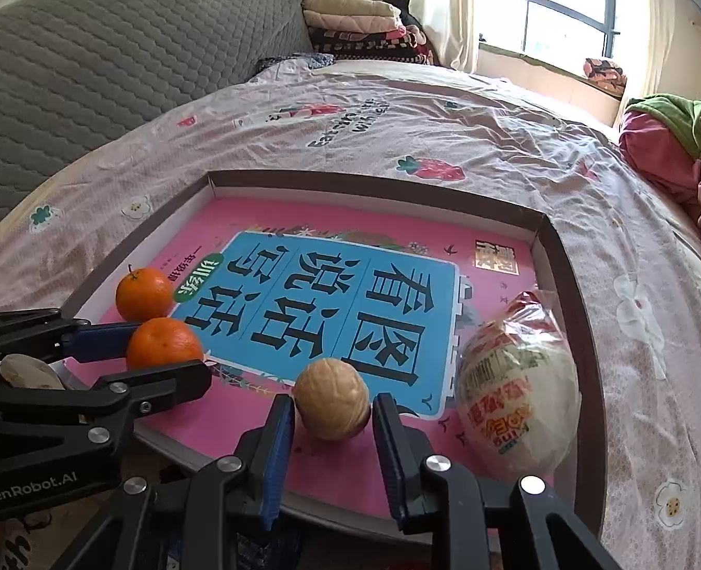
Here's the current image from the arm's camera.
(1) Checking: how far is the walnut at (x=331, y=398) from the spot at pixel (x=504, y=412)? Answer in a sentence.
Solution: Between the walnut at (x=331, y=398) and the spot at pixel (x=504, y=412), the distance is 5.9 centimetres.
(2) Is the walnut at (x=331, y=398) out past 7 centimetres from the camera?
Solution: Yep
(3) I need the actual distance from the spot at pixel (x=351, y=289) to the spot at pixel (x=544, y=122), not the on-screen one. Answer in a sentence.
Solution: The actual distance between the spot at pixel (x=351, y=289) and the spot at pixel (x=544, y=122) is close to 67.2 centimetres.
(4) Which is the closer of the two, the spot at pixel (x=560, y=99) or the spot at pixel (x=544, y=122)? Answer in a sentence.
Solution: The spot at pixel (x=560, y=99) and the spot at pixel (x=544, y=122) differ in depth, and the closer of them is the spot at pixel (x=544, y=122).
(5) depth of the spot at pixel (x=269, y=430)
Answer in a sentence.
Solution: In this image, the depth of the spot at pixel (x=269, y=430) is roughly 8.9 centimetres.
(6) Could you figure out which of the spot at pixel (x=341, y=484) and the spot at pixel (x=351, y=289) is farther away? Answer in a sentence.
Solution: Measured from the camera, the farther of the spot at pixel (x=341, y=484) and the spot at pixel (x=351, y=289) is the spot at pixel (x=351, y=289).
(7) How far off is the spot at pixel (x=183, y=217) from whoever took this picture? Answer in a sentence.
Solution: From the viewpoint of this photo, the spot at pixel (x=183, y=217) is 25.1 centimetres away.
(8) what depth is the spot at pixel (x=504, y=412) at
Answer in a sentence.
Solution: From the lens, the spot at pixel (x=504, y=412) is about 8.7 centimetres away.
